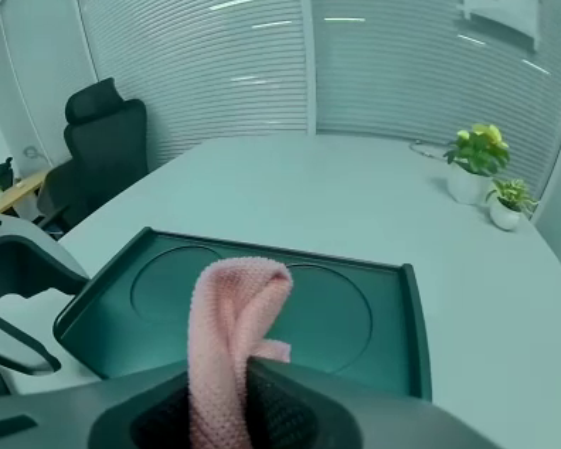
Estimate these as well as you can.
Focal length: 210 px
Does this frame include the dark green flat box? Format: JSON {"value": true}
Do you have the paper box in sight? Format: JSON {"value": false}
